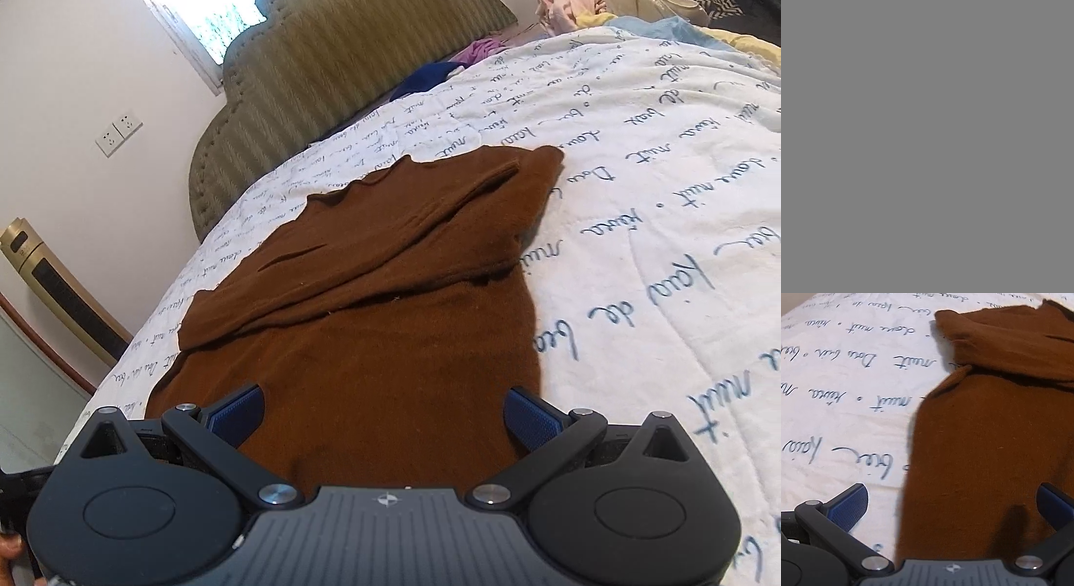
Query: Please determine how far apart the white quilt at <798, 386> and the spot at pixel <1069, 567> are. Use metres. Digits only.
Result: 0.278
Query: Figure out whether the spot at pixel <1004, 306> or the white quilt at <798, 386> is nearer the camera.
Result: white quilt at <798, 386>
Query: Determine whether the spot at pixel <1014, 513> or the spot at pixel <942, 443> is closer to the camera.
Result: spot at pixel <1014, 513>
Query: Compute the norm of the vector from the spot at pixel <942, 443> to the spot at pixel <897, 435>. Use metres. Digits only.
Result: 0.039
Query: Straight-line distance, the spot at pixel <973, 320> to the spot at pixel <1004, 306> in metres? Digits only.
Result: 0.104
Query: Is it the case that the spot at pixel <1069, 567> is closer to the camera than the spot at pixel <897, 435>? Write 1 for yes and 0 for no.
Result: 1
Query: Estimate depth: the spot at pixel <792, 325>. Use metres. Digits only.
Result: 0.331
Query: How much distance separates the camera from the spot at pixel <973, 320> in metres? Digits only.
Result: 0.342
